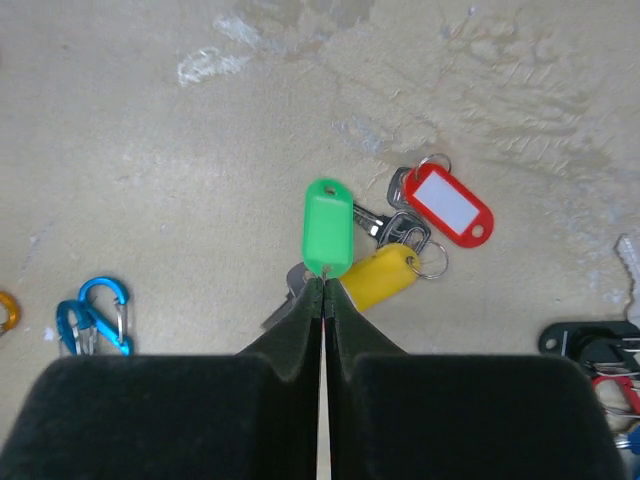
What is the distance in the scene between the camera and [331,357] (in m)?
0.077

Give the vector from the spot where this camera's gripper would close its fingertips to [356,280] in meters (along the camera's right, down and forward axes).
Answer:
(0.015, 0.001, 0.034)

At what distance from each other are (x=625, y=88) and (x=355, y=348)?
0.601 ft

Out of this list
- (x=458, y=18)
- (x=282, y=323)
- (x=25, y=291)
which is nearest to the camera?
(x=282, y=323)

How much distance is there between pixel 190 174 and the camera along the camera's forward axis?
0.600 feet

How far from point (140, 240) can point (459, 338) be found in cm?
16.2

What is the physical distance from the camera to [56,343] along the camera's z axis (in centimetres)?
19.6

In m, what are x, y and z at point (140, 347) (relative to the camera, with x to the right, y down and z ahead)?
(-0.093, 0.051, 0.196)

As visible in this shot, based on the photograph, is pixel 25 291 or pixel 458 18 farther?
pixel 25 291

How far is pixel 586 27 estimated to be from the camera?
0.562 ft

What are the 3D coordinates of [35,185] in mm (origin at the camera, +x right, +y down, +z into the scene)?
(-138, -28, 184)

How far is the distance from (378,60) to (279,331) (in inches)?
5.32

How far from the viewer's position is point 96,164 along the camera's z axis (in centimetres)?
18.2

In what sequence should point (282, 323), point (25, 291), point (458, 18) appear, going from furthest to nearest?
point (25, 291)
point (458, 18)
point (282, 323)

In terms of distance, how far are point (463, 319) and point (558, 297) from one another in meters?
0.047

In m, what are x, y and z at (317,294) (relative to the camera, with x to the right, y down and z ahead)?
(-0.003, 0.016, 0.124)

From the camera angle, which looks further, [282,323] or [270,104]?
[270,104]

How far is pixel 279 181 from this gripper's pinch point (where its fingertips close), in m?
0.060

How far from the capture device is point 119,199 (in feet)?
0.606

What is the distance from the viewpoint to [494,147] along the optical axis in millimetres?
179

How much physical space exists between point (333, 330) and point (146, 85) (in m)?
0.150

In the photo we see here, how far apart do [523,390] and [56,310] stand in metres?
0.217

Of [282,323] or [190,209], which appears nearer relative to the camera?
[282,323]

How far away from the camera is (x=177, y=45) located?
174mm

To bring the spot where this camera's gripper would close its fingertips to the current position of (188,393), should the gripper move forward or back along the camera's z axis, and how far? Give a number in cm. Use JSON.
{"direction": "back", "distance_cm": 11.7}

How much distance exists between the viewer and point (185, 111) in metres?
0.179

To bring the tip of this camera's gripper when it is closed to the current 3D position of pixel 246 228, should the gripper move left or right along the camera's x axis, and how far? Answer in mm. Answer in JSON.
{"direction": "left", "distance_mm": 37}
